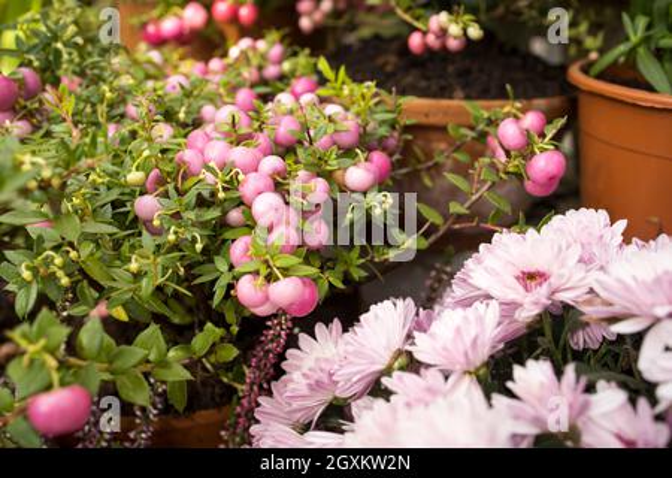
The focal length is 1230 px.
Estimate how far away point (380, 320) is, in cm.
49.6
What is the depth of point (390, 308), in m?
0.498
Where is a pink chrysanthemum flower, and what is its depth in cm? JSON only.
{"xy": [432, 423], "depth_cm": 41.6}
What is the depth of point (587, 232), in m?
0.508
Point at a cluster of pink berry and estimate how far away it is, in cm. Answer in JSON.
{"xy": [268, 181], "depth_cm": 52.8}
